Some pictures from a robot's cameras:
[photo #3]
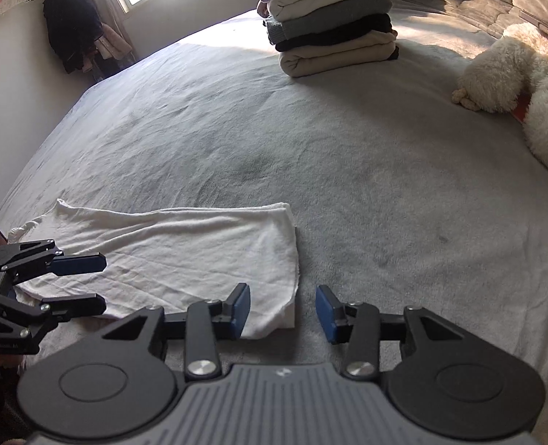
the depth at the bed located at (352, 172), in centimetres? Roughly 22.2 centimetres.
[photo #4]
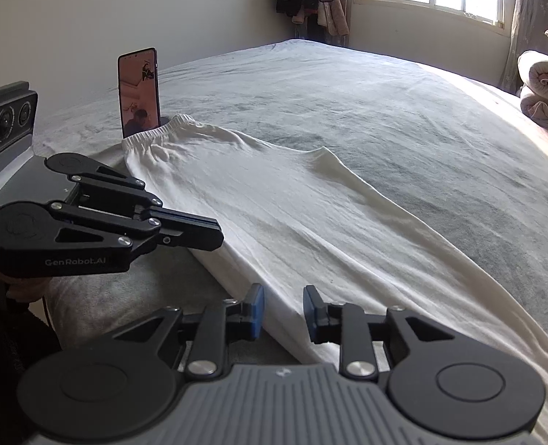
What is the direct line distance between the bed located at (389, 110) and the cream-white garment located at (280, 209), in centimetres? Roughly 38.0 centimetres.
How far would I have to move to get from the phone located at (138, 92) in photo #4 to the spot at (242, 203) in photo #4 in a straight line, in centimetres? Roughly 33.0 centimetres.
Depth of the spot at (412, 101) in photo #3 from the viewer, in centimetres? Roughly 25.7 centimetres.
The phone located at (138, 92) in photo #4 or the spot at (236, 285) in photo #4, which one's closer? The spot at (236, 285) in photo #4.
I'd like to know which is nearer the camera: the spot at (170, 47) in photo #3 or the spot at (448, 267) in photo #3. The spot at (448, 267) in photo #3.
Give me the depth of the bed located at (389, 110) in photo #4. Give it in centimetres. Roughly 47.1 centimetres.
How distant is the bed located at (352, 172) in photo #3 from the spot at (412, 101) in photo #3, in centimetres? Roughly 13.6 centimetres.
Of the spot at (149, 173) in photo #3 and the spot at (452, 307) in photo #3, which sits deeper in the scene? The spot at (149, 173) in photo #3.
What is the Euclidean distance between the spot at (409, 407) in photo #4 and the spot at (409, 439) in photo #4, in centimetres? Roughly 0.8 centimetres.
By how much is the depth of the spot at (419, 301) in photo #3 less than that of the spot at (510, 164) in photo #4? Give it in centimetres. 18.2 centimetres.
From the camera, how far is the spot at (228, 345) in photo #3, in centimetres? Roughly 16.4 centimetres.
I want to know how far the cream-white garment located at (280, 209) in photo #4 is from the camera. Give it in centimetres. Roughly 24.7 centimetres.
